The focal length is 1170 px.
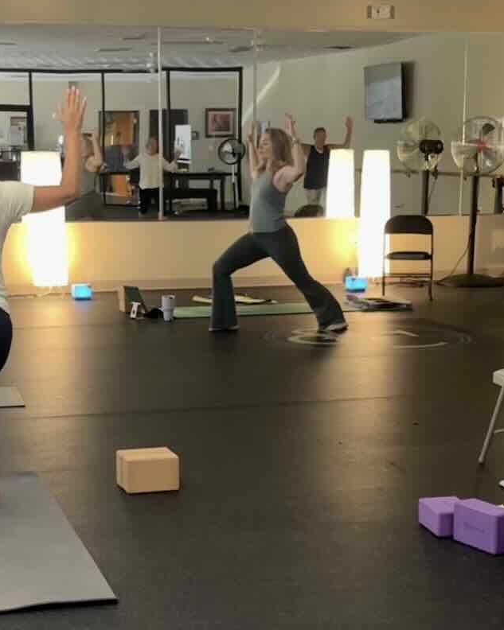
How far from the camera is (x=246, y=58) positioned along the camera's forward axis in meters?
11.4

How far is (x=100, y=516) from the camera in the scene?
4.38 meters

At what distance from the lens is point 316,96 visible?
11625mm

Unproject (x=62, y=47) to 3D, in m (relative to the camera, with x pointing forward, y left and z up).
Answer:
(11.18, 1.80, 2.53)

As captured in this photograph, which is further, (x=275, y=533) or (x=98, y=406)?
(x=98, y=406)

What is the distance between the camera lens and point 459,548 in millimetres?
4080

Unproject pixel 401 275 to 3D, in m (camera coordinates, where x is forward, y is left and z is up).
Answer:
(11.94, -1.52, 0.39)

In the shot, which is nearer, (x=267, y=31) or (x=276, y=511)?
(x=276, y=511)

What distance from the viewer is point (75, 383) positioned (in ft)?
22.4

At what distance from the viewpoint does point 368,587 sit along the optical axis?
3.71 m

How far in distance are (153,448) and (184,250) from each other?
6618 mm

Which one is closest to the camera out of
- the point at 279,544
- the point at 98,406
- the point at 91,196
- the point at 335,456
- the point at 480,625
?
the point at 480,625

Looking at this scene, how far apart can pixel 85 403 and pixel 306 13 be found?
20.9 feet

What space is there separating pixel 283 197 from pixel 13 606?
17.0 feet

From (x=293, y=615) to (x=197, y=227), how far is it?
832cm

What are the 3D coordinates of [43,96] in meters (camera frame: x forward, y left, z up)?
(11.32, 2.01, 2.10)

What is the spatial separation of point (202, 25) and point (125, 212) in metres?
1.90

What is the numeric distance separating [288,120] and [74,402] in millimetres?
2726

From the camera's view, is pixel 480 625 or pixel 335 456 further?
pixel 335 456

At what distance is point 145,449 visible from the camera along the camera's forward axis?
4.99 m

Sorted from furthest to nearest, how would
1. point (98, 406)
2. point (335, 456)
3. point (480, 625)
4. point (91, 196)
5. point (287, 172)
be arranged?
point (91, 196), point (287, 172), point (98, 406), point (335, 456), point (480, 625)

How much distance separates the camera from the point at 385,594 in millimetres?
3649

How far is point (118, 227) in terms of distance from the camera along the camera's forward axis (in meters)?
11.4
